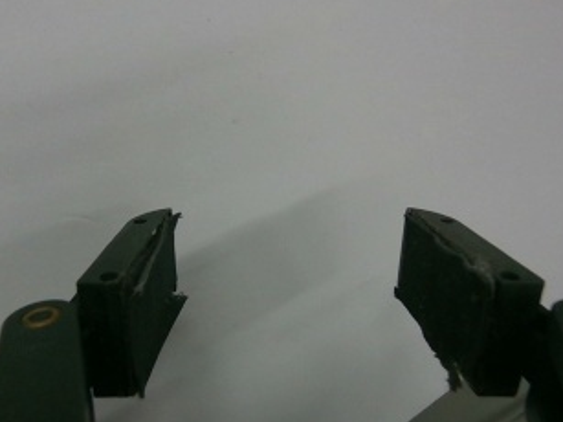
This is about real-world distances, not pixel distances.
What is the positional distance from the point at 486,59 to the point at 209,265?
15.2cm

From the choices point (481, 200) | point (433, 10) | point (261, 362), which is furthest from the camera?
point (433, 10)

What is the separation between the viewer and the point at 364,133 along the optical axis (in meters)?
0.147

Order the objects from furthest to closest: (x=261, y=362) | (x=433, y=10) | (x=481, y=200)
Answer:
(x=433, y=10), (x=481, y=200), (x=261, y=362)

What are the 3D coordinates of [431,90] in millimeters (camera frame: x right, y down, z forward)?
(60, -48, 163)

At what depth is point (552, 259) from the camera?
0.510 feet

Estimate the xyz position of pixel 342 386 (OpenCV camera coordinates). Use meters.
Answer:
(0.017, 0.050, 0.116)

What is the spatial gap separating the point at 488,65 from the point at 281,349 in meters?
0.152

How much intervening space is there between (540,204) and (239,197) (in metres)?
0.121

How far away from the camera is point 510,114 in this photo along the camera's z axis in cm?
17.3

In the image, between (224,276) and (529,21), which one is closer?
(224,276)

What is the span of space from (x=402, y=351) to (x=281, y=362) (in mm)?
40

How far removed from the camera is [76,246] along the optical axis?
0.105 meters

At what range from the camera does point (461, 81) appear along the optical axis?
17.0cm

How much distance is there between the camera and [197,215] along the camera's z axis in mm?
118

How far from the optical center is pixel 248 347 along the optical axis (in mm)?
111

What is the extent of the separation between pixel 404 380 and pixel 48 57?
0.483ft

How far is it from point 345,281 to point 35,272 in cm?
8.9

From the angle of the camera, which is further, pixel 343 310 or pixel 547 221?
pixel 547 221

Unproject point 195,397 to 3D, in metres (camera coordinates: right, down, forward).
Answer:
(-0.023, 0.049, 0.103)

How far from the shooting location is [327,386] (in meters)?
0.115

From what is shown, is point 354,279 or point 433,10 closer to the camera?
point 354,279

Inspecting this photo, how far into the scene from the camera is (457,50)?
0.175 m
